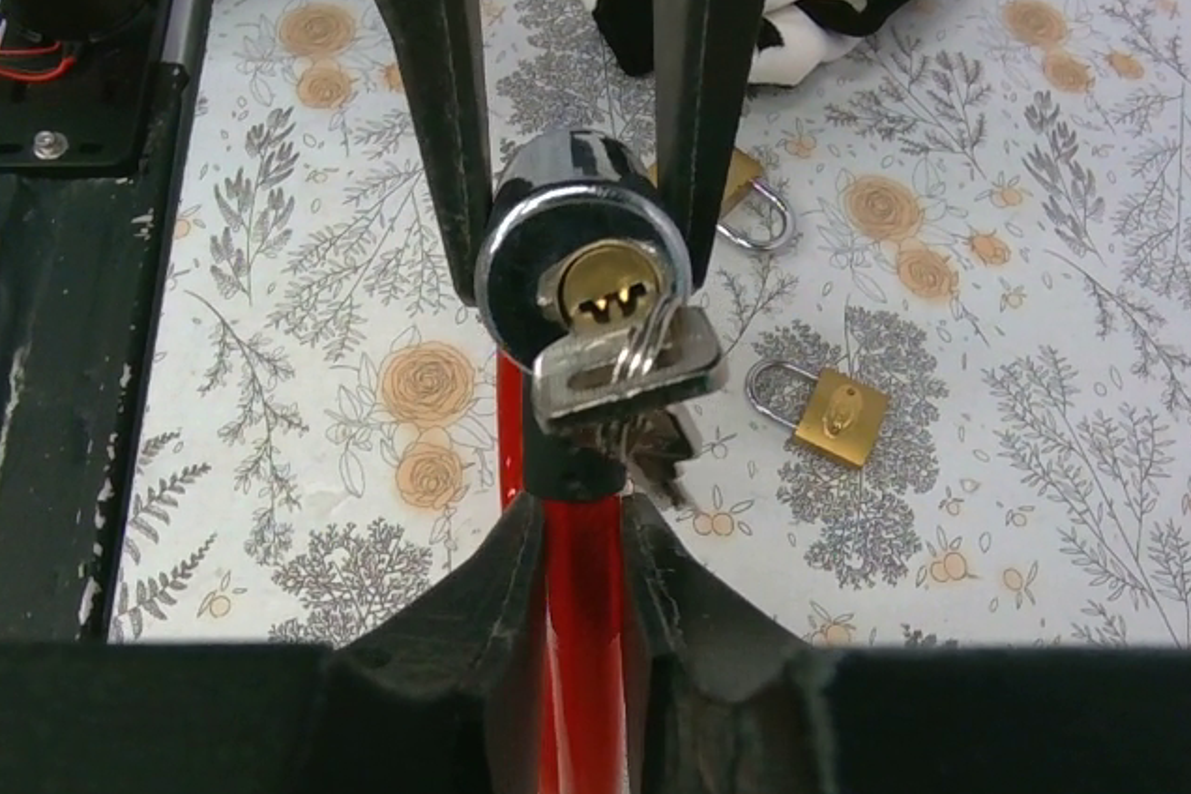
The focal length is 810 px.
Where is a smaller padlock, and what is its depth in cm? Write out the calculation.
Pixel: (843, 412)
Edges: (747, 376), (877, 434)
Apparent size = √((877 − 747)² + (434 − 376)²) = 142 px
Physical size ≈ 5.9 cm
Depth = focal length × physical size / apparent size = 810 × 5.9 / 142 = 33.7 cm
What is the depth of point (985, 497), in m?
0.339
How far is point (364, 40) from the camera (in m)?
0.418
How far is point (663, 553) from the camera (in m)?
0.111
